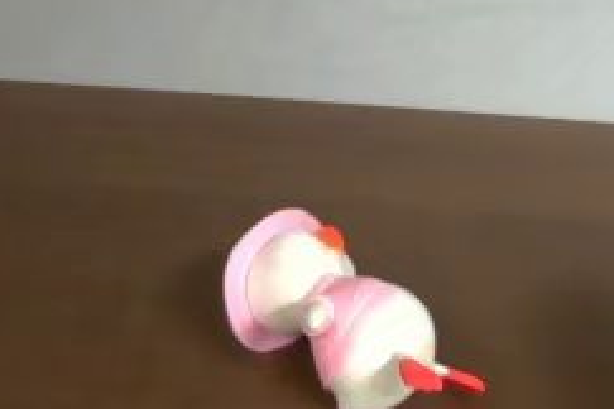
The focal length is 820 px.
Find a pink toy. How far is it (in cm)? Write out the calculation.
Position in the image: (299, 291)
Opposite edges: (237, 242), (410, 390)
Span in pixels = sqrt((410 - 237)^2 + (390 - 242)^2) = 228 px
Real span ≈ 10.0 cm
Distance = focal length * real span / span in pixels = 820 * 10.0 / 228 = 36.0 cm
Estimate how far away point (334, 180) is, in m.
0.52
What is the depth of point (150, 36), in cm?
59.5
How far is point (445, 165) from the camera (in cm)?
54.7
